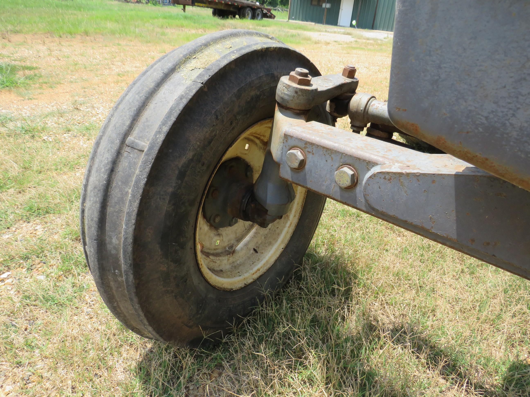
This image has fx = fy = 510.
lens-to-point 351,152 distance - 110.9 centimetres
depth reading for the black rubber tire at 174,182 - 123.6 centimetres
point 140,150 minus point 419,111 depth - 33.2 centimetres
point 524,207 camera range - 95.5 centimetres
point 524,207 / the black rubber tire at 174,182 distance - 75.7 centimetres
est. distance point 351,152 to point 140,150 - 49.4 centimetres
